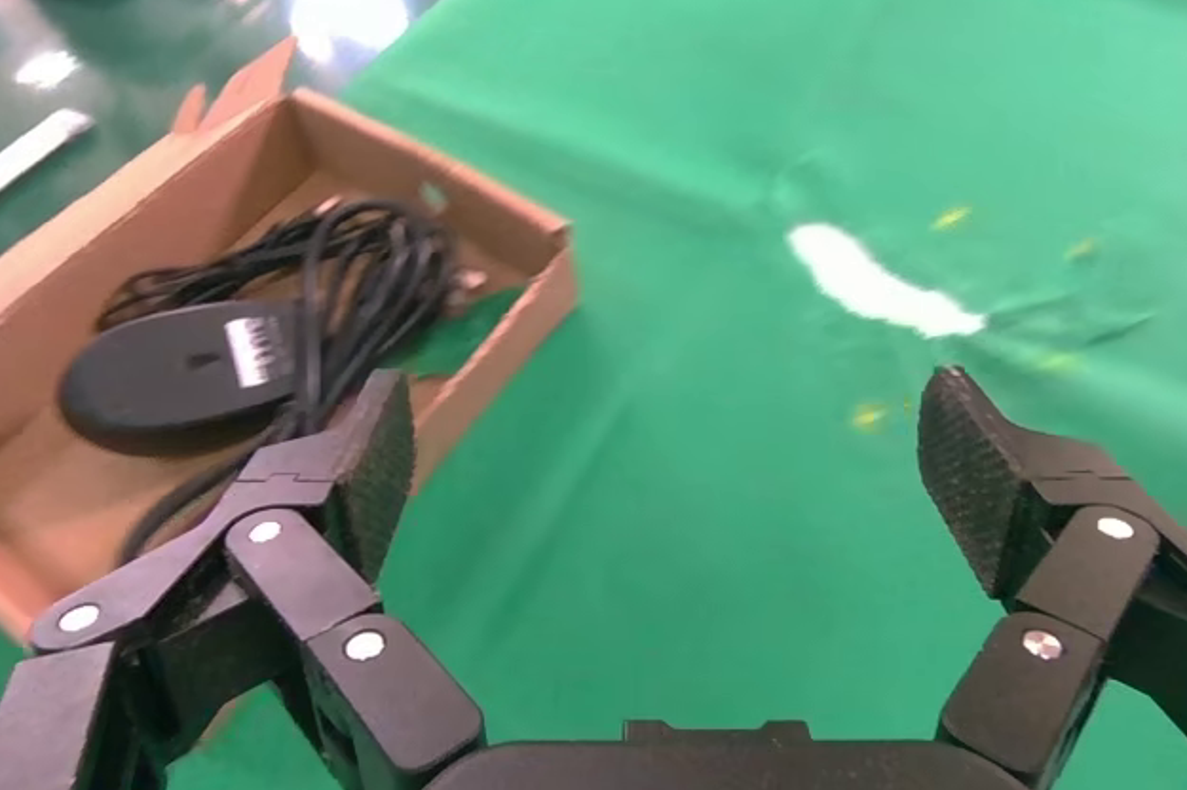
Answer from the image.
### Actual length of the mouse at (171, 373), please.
91 mm

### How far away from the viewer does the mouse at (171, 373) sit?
336 mm

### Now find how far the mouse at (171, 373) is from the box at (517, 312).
143 mm

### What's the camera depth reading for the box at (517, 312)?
342 mm

